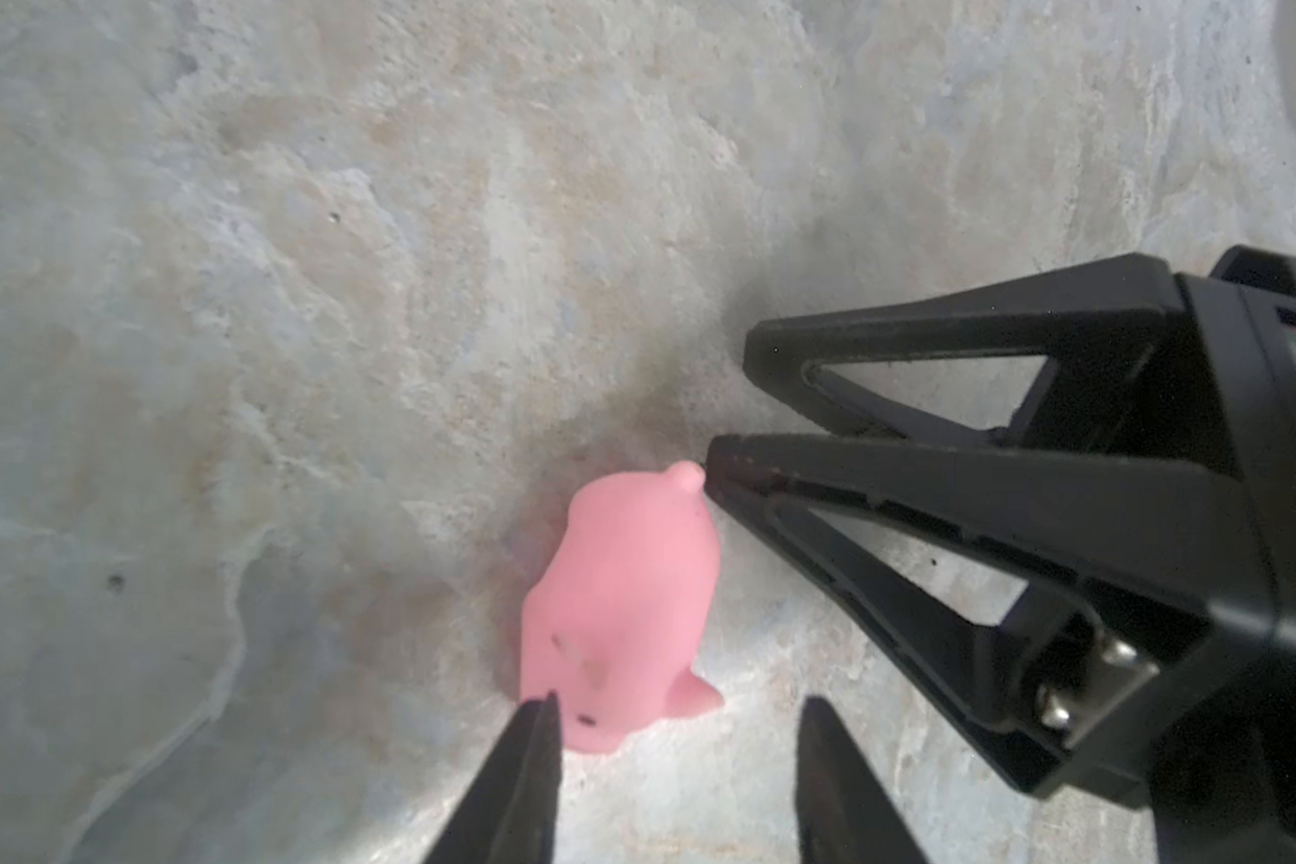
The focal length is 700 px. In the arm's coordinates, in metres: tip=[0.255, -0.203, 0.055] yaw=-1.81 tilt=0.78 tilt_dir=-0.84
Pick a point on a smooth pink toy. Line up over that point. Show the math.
Smooth pink toy: at (618, 607)
Going straight down, the gripper lands at: (591, 683)
Error right in the picture ≈ 0.005 m
Error up in the picture ≈ 0.010 m
Picture right, in the arm's axes = (cos(yaw), sin(yaw)) = (cos(-1.81), sin(-1.81)) = (-0.237, -0.972)
Picture up, in the arm's axes = (-sin(yaw), cos(yaw)) = (0.972, -0.237)
Move = error right * picture right + error up * picture up = 0.005 * (-0.237, -0.972) + 0.010 * (0.972, -0.237) = (0.009, -0.007) m
New position = tip + move = (0.255, -0.203) + (0.009, -0.007) = (0.264, -0.210) m
Distance to move = sqrt(0.009^2 + (-0.007)^2) = 0.011 m
Already lined up (within 0.02 m)? 0.011 < 0.02, so yes
